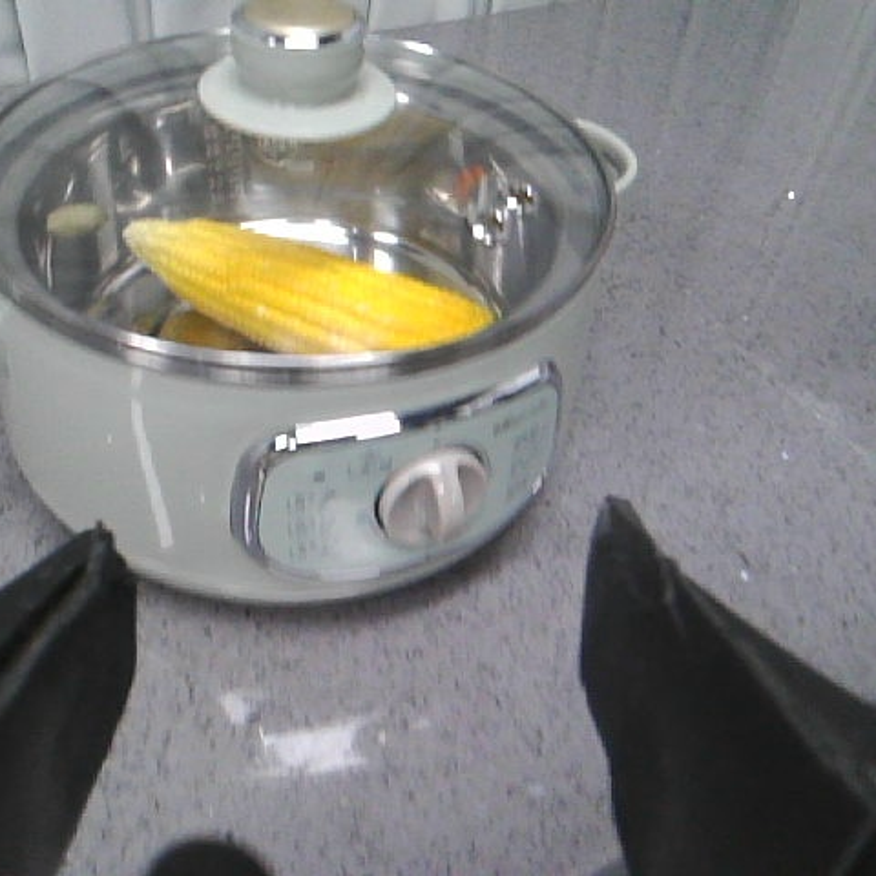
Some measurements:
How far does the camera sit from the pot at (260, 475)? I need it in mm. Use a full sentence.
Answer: In this image, the depth of the pot at (260, 475) is roughly 272 mm.
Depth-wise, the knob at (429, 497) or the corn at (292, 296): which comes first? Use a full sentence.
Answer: When the knob at (429, 497) and the corn at (292, 296) are compared by distance to the camera, the closer is the knob.
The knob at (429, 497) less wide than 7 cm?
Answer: yes
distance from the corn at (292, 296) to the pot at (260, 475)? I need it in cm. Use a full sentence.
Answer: Measured point to point, the corn at (292, 296) and the pot at (260, 475) are 10.5 cm apart.
